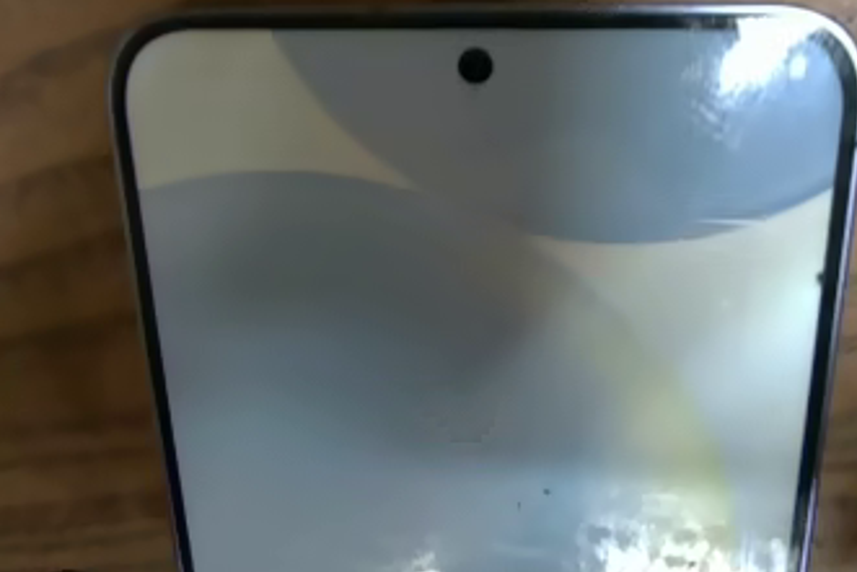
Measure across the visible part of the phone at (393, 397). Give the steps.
Real size ~ 7.5 cm
Edges: (156, 397), (829, 397)
Size in the image = 829 - 156 = 673 px
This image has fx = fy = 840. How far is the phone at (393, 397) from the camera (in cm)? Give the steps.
Depth = focal length * real size / size in the image = 840 * 7.5 / 673 = 9.4 cm
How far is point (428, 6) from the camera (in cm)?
8.8
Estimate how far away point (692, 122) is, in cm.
8.2
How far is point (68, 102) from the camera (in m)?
0.093
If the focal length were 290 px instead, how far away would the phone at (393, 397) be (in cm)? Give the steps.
Depth = focal length * real size / size in the image = 290 * 7.5 / 673 = 3.2 cm
